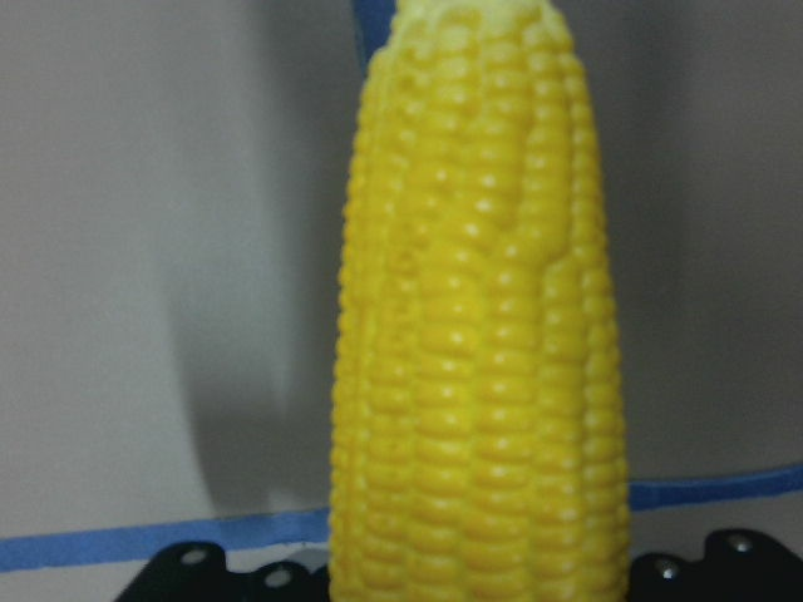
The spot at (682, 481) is 0.0 centimetres above the tabletop.
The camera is 14.1 centimetres above the tabletop.
